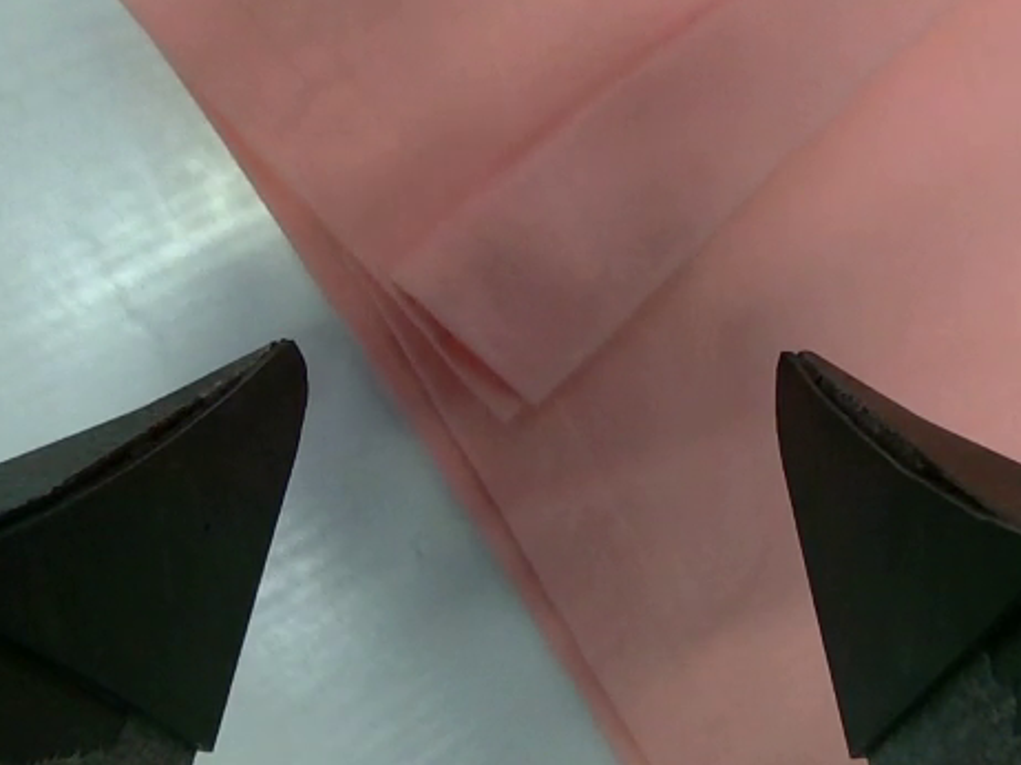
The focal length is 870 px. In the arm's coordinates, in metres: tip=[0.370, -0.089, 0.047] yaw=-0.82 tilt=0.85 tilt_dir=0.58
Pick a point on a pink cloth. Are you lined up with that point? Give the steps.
Pink cloth: pixel (655, 58)
Where the gripper would land if lowered straight down: (512, 338)
Error right in the image ≈ 0.031 m
Error up in the image ≈ 0.061 m
Image right, in the arm's axes = (cos(yaw), sin(yaw)) = (cos(-0.82), sin(-0.82)) = (0.682, -0.731)
Image up, in the arm's axes = (-sin(yaw), cos(yaw)) = (0.731, 0.682)
Move = error right * image right + error up * image up = 0.031 * (0.682, -0.731) + 0.061 * (0.731, 0.682) = (0.066, 0.019) m
Target = tip + move = (0.370, -0.089) + (0.066, 0.019) = (0.436, -0.070) m
Length of the move = sqrt(0.066^2 + 0.019^2) = 0.069 m
Lined up (within 0.02 m)? 0.069 >= 0.02, so no
